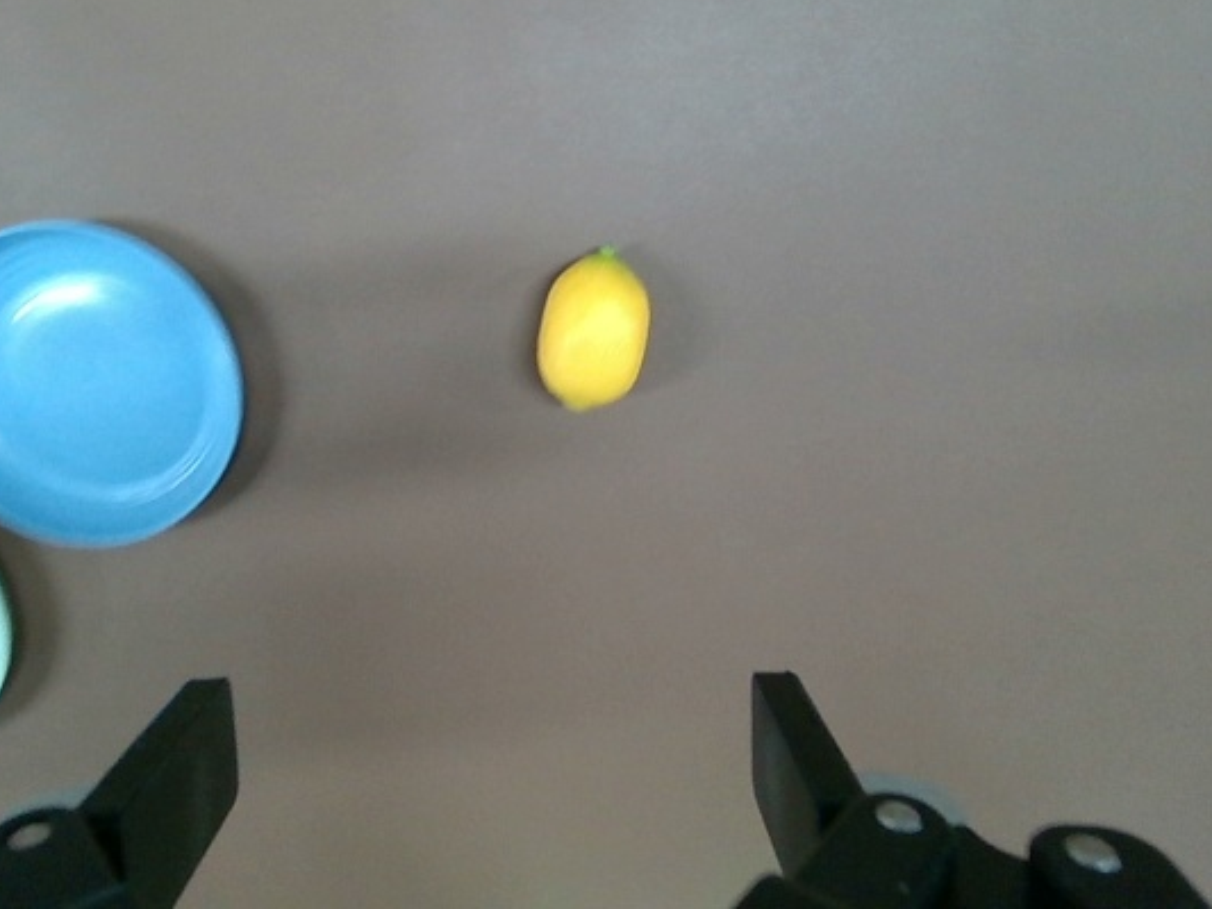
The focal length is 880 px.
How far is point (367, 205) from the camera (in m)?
0.528
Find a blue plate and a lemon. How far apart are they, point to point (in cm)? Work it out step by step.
Blue plate: pixel (71, 364), depth ≈ 54.3 cm
Lemon: pixel (596, 312), depth ≈ 48.3 cm
Gap in the image plane ≈ 32.4 cm
Depth gap = 54.3 − 48.3 = 6.0 cm
Total distance = √(gap in the image plane² + depth gap²) = √(32.4² + 6.0²) = 33.0 cm
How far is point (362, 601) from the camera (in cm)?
58.7
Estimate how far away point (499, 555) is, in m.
0.579
